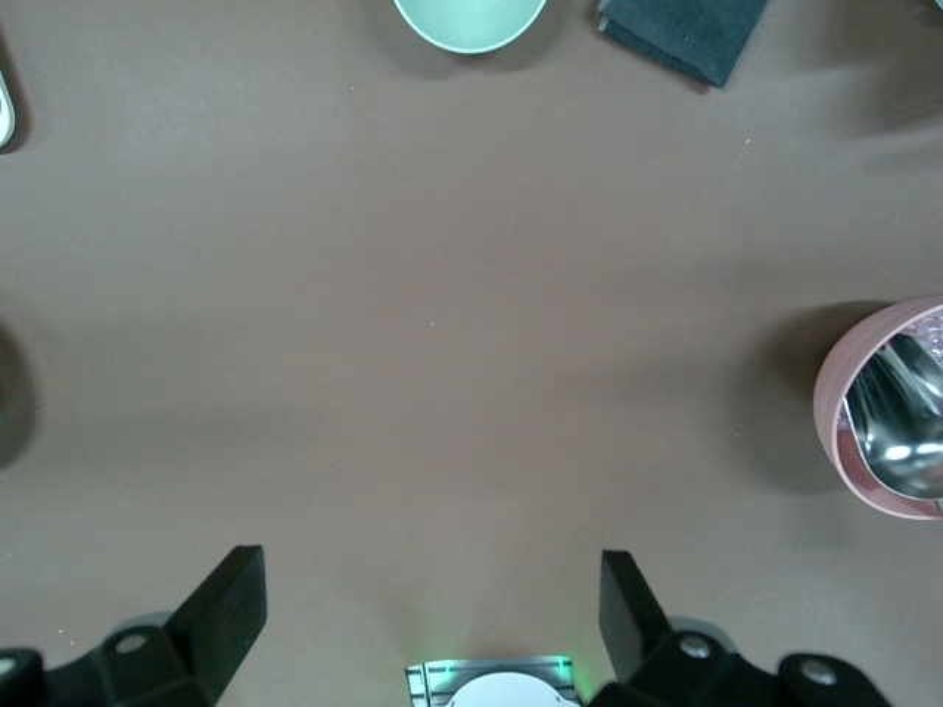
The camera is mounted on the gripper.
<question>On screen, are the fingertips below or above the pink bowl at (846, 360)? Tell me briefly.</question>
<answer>In the photo, the fingertips are below the pink bowl at (846, 360).</answer>
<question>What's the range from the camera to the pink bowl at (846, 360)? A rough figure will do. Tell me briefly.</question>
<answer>Approximately 466 millimeters.</answer>
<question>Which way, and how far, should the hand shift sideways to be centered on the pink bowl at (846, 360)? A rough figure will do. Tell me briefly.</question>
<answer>Roughly 320 millimeters right for the pink bowl at (846, 360).</answer>
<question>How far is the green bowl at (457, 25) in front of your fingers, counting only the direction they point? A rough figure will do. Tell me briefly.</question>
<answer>311 millimeters more.</answer>
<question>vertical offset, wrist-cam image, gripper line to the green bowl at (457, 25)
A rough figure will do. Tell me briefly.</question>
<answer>Looks like 283 millimeters up.</answer>
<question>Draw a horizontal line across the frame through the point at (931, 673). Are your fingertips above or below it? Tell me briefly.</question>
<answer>The fingertips appear above the point at (931, 673) in the frame.</answer>
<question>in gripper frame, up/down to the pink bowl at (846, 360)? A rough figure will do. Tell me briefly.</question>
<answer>21 millimeters up relative to the gripper axis.</answer>
